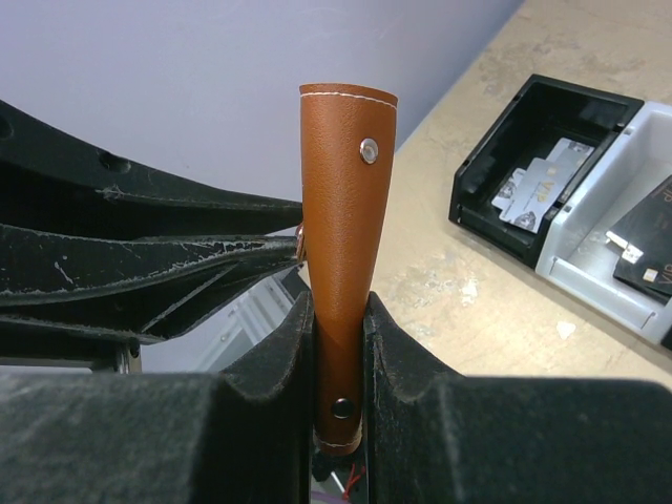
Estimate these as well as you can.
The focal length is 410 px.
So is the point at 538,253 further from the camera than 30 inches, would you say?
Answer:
no
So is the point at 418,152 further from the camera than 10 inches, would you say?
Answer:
yes
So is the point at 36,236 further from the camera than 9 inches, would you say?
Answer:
no
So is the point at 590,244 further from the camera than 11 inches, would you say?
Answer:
yes
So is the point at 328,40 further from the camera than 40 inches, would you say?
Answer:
no
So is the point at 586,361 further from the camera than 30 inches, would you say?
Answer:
no
